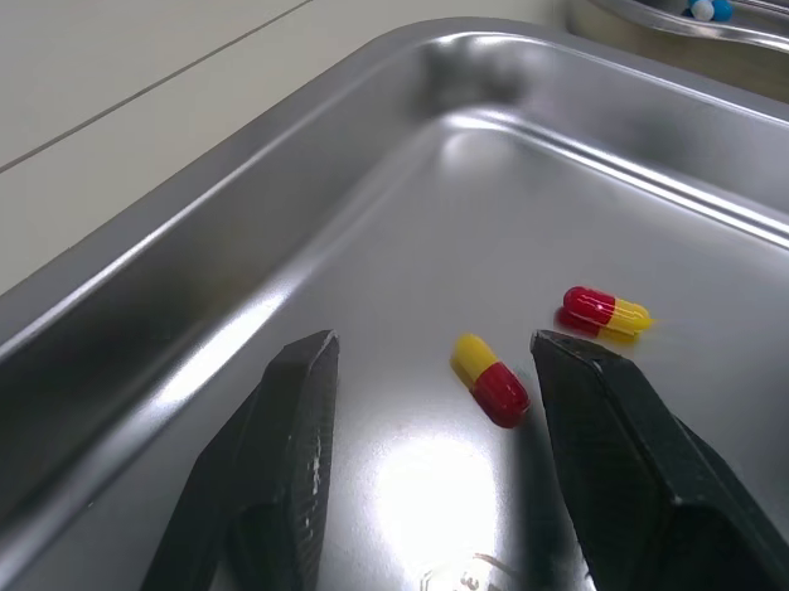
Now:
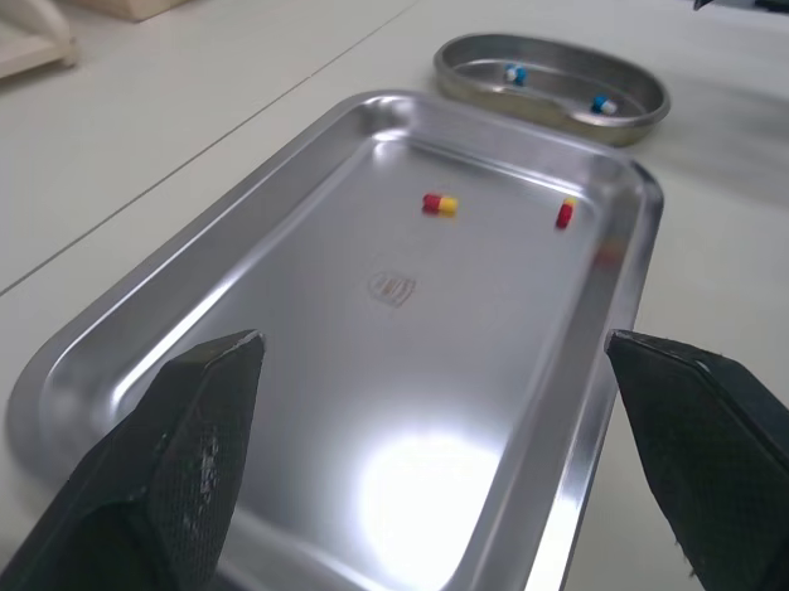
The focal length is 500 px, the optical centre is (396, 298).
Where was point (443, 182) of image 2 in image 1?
[599, 238]
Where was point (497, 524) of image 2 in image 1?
out of view
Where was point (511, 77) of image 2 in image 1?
[704, 14]
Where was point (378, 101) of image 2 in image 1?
[466, 42]
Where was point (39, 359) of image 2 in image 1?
out of view
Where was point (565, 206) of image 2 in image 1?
out of view
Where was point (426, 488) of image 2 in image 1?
out of view
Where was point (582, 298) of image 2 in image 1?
out of view
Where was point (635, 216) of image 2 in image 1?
out of view
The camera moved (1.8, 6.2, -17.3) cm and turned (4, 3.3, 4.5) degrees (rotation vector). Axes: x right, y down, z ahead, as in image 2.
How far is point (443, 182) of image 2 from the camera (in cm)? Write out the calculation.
Match in image 1: (599, 238)
Lens distortion: small
Without the rotation = (599, 238) rotated by (-4, -3.3, -4.5) degrees = (561, 260)
Disparity in x = 561 - 443 = 118 px
Pixels from centre = 561 - 396 = 165 px
Depth = (focal length × move right - pixels from centre × move ahead) / disparity = (500 × 1.8 - 165 × (-17.3)) / 118 = (900 - (-2854.5)) / 118 = 3754.5 / 118 = 31.8 cm
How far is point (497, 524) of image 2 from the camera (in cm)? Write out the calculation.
Match in image 1: out of view, so can't triangulate
Estimated depth ≈ 18.1 cm
